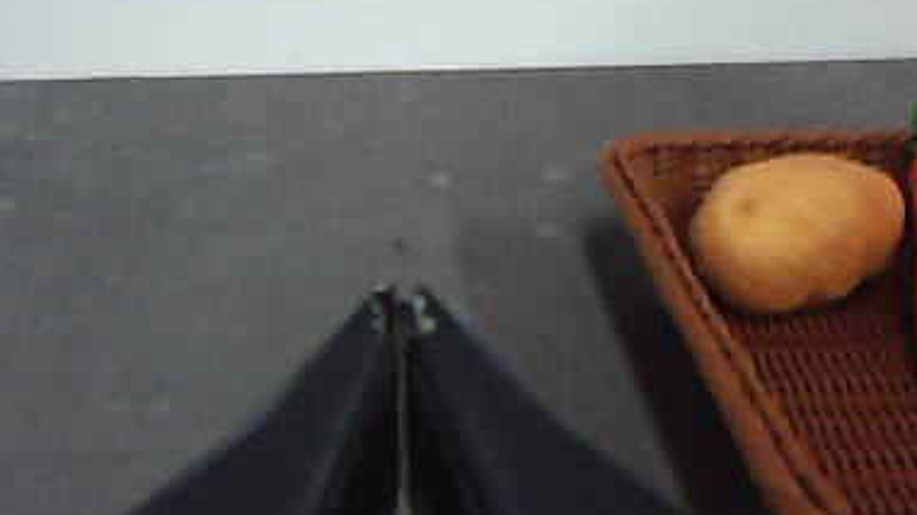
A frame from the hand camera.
The tan potato has a width of 8.2cm.
Measured point to point, the wicker basket located at (848, 446) and the tan potato located at (794, 228) are 8.6cm apart.
Along the camera's viewing axis, the tan potato is 42.8cm out.
